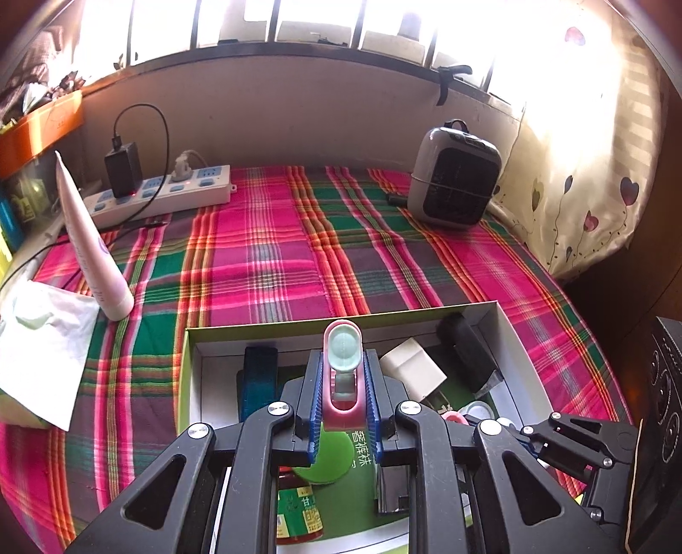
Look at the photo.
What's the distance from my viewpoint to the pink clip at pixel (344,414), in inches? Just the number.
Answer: 3.8
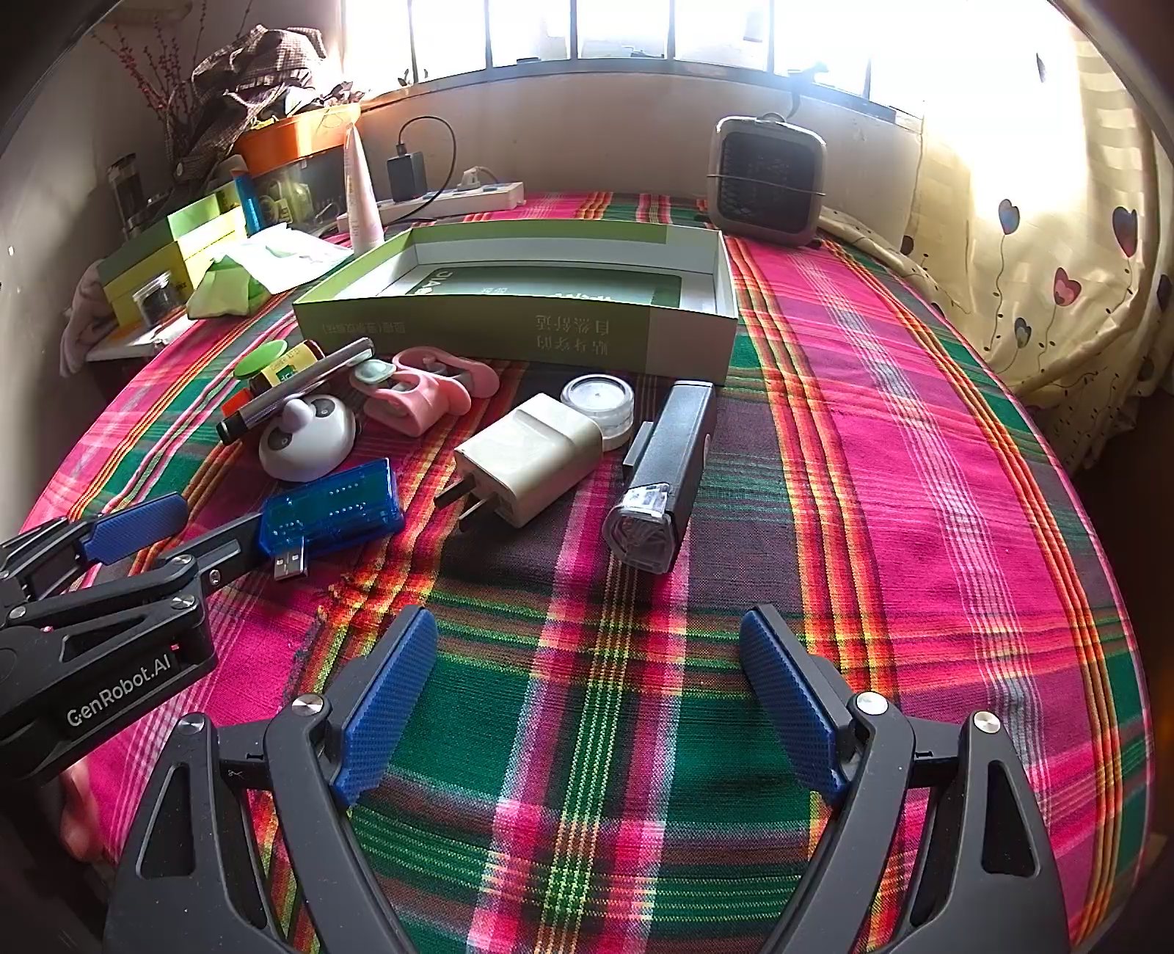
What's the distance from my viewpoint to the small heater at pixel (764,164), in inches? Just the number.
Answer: 12.9
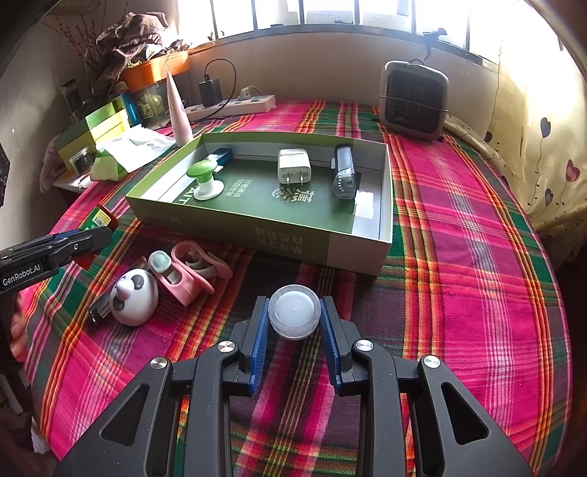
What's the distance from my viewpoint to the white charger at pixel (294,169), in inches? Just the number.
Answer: 8.4
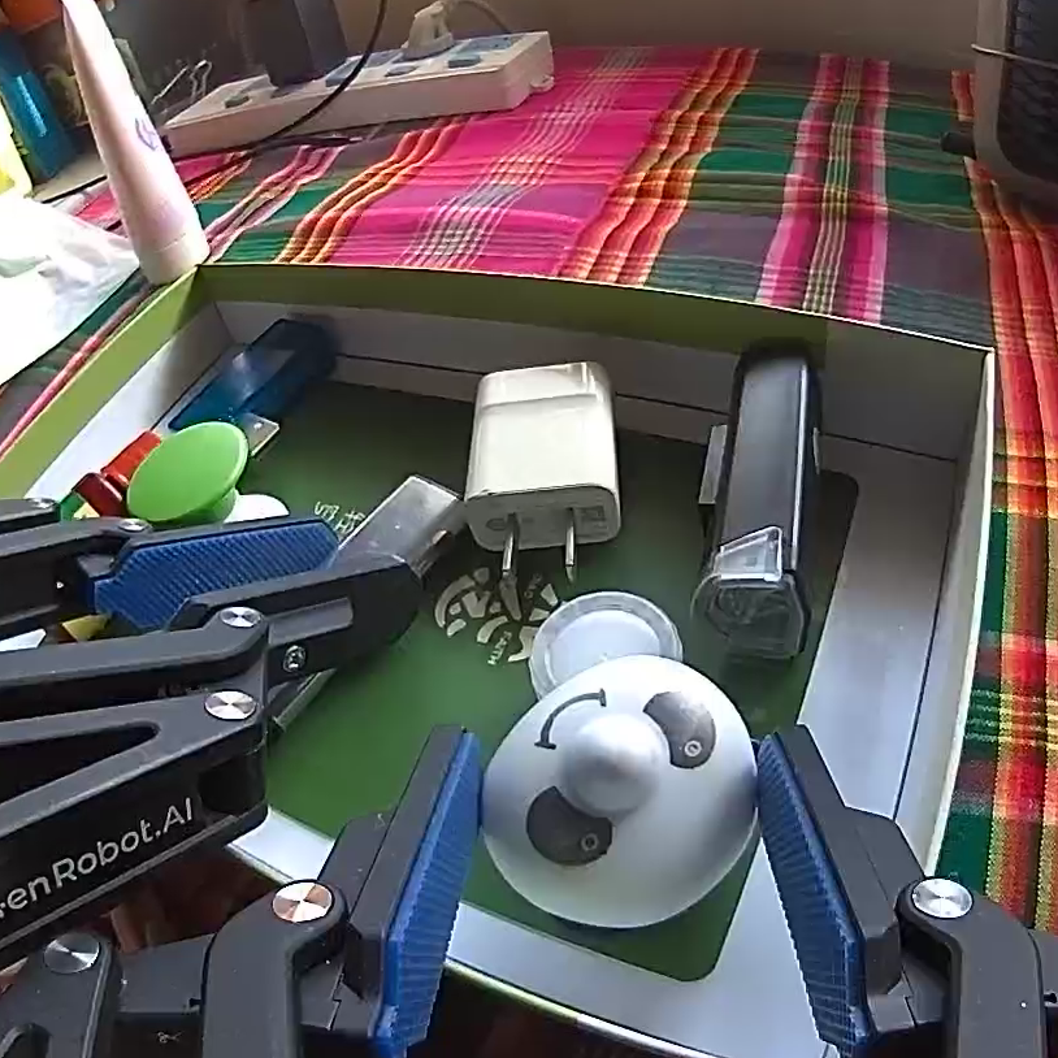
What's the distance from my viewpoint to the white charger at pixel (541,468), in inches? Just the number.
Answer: 6.6
